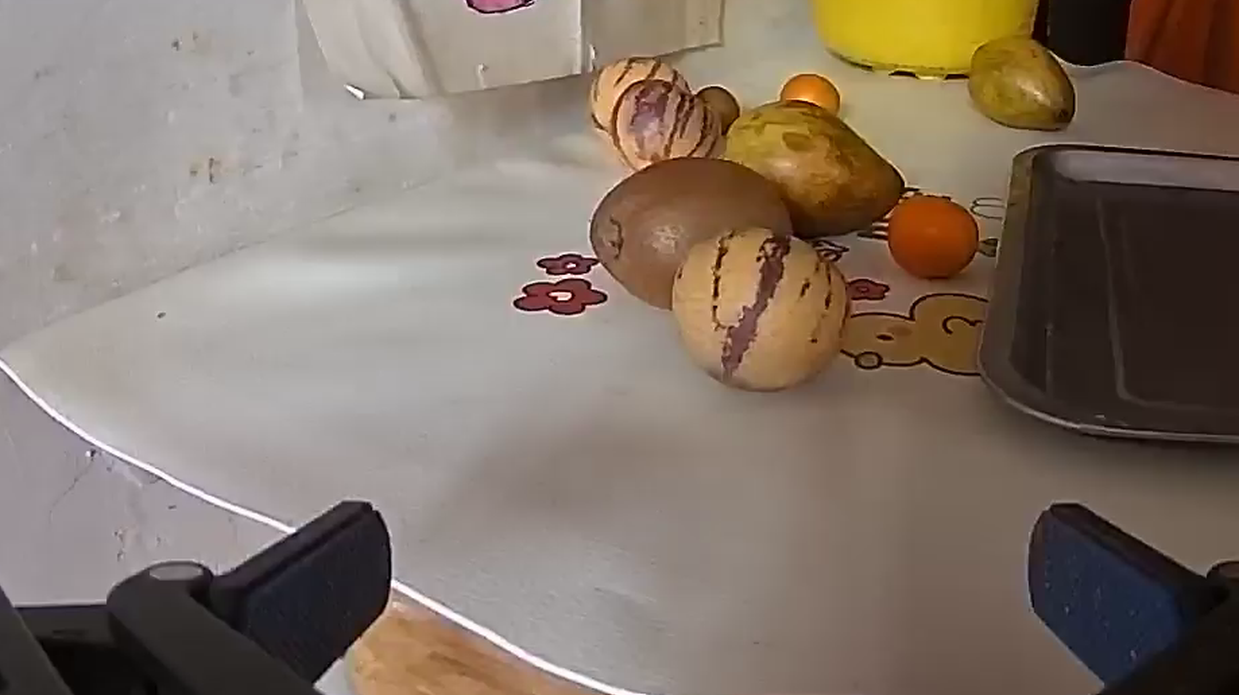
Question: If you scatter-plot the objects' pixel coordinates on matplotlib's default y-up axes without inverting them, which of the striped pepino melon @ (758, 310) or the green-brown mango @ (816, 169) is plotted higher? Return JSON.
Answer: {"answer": "the striped pepino melon"}

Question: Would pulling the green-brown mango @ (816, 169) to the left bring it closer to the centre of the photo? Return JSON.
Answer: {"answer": "yes"}

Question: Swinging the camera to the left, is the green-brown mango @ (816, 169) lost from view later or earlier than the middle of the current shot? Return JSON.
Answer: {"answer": "earlier"}

